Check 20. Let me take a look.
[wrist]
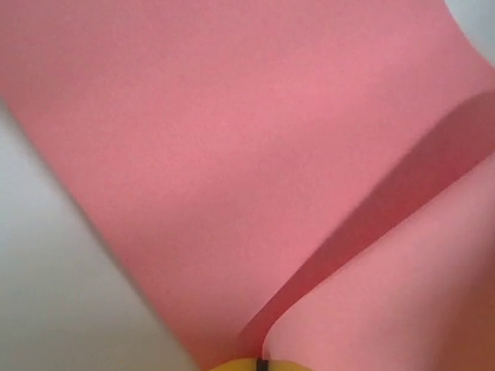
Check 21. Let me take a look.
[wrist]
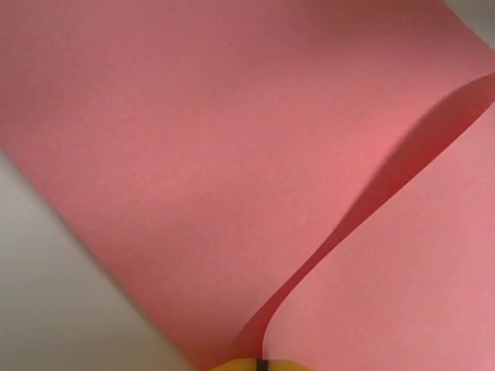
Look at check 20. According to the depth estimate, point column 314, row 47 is 10.6 centimetres from the camera.
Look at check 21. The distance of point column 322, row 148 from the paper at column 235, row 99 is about 2.1 centimetres.
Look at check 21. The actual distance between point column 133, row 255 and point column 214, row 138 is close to 2.8 centimetres.
